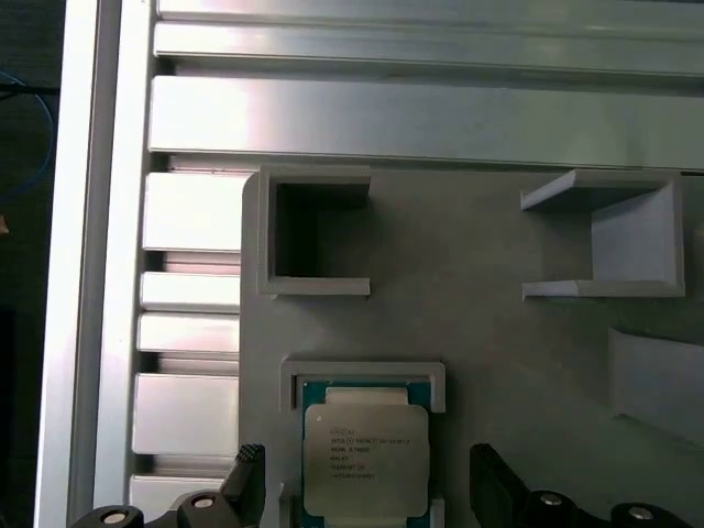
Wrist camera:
Does the camera see the surface at (x=294, y=285) at a greater distance than the surface at (x=671, y=32)? (yes/no)
No
Depth to the surface at (x=415, y=418), please.
~5.9 in
What's the distance from my viewpoint to the cpu seen at (x=365, y=457)?
~5.8 in
As seen in the photo, which lies farther from the camera: the surface at (x=19, y=196) or the surface at (x=623, y=245)?
The surface at (x=19, y=196)
For this image, is the grey fixture plate seen at (x=474, y=329) less than 3 in away from the camera? (yes/no)
No
What is the depth value of the surface at (x=642, y=70)?
~7.0 in
Distance of the grey fixture plate seen at (x=474, y=329) relative to the cpu seen at (x=365, y=457)?
~2.4 in
How far is the surface at (x=81, y=56) from me, looking through this camera?
~6.8 in
